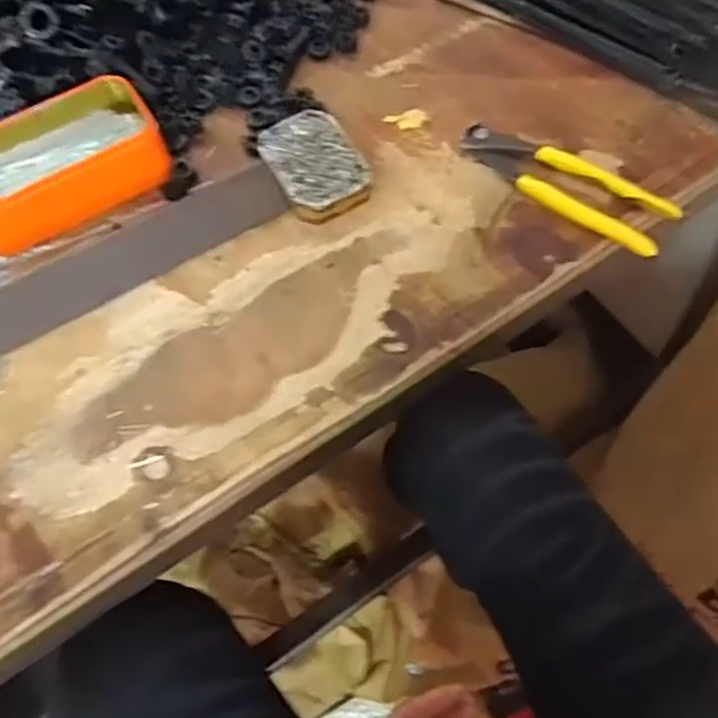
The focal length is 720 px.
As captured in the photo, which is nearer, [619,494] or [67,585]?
[67,585]

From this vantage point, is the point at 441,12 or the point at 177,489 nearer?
the point at 177,489

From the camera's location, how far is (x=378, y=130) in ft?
1.807

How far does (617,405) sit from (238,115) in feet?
2.251

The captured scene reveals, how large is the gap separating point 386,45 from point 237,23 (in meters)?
0.123

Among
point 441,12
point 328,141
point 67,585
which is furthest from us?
point 441,12

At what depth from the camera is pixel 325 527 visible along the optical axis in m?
1.086

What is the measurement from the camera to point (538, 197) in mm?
502

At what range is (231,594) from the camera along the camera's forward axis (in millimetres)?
1104

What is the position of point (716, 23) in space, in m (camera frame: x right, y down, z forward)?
(0.277, -0.260, 0.530)

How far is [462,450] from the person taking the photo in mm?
485

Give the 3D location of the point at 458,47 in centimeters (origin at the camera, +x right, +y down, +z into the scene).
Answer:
(8.3, -26.0, 58.4)

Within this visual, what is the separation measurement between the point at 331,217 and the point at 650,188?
0.234 m

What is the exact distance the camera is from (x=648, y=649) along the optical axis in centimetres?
44.8

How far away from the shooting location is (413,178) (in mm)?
528

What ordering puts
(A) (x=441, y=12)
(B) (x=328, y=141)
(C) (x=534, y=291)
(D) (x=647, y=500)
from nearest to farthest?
(C) (x=534, y=291), (B) (x=328, y=141), (A) (x=441, y=12), (D) (x=647, y=500)

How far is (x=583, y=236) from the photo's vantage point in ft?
1.605

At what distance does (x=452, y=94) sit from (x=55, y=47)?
30.5cm

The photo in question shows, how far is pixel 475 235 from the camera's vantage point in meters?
0.500

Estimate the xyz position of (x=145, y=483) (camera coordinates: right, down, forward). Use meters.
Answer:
(-0.127, 0.074, 0.440)

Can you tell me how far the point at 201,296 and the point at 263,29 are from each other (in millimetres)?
246

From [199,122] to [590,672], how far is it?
48.4 centimetres

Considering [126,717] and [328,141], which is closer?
[126,717]
